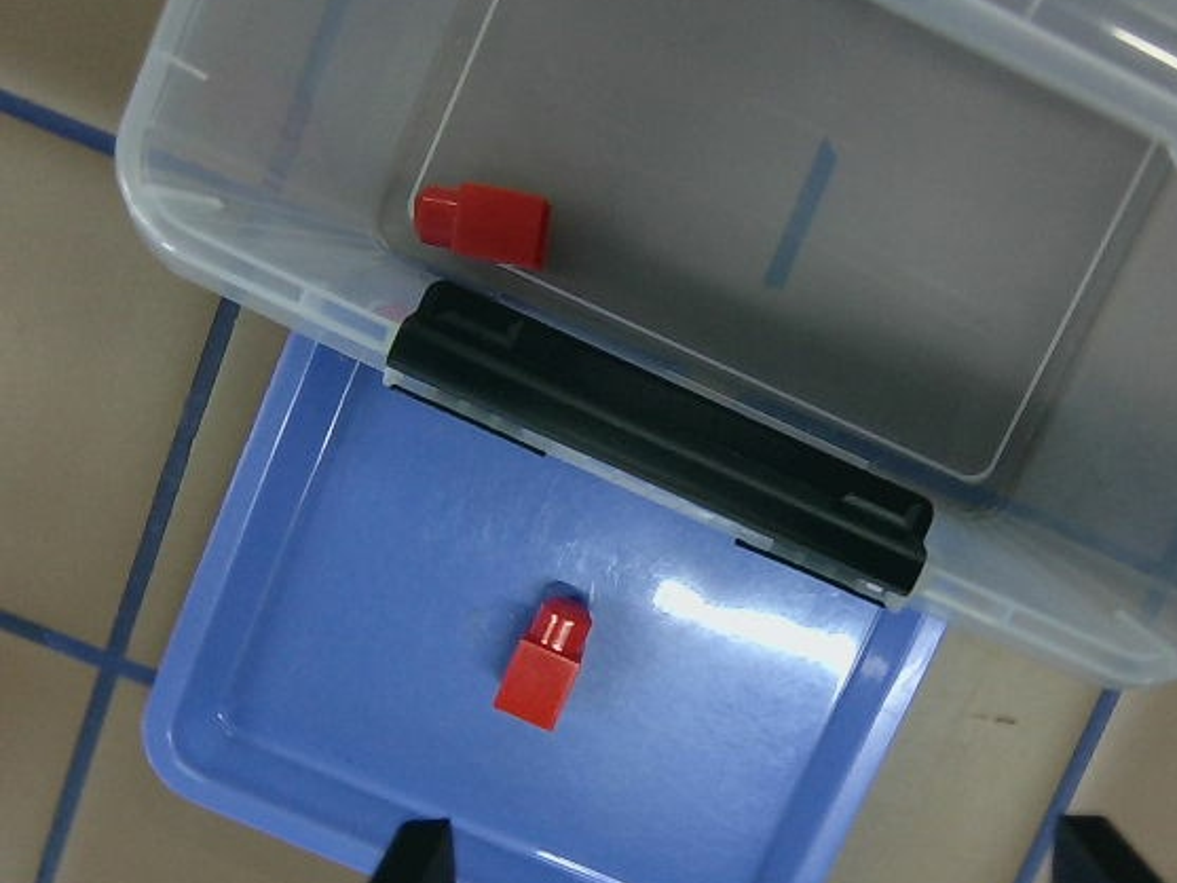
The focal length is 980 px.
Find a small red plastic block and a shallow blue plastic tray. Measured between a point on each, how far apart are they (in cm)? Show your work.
Small red plastic block: pixel (487, 222), depth ≈ 42.6 cm
Shallow blue plastic tray: pixel (660, 835), depth ≈ 50.3 cm
Gap across the image ≈ 30.5 cm
Depth gap = 50.3 - 42.6 = 7.7 cm
Distance = √(gap across the image² + depth gap²) = √(30.5² + 7.7²) = 31.5 cm
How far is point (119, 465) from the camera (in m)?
0.475
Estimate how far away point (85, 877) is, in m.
0.503
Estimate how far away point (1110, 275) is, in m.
0.467
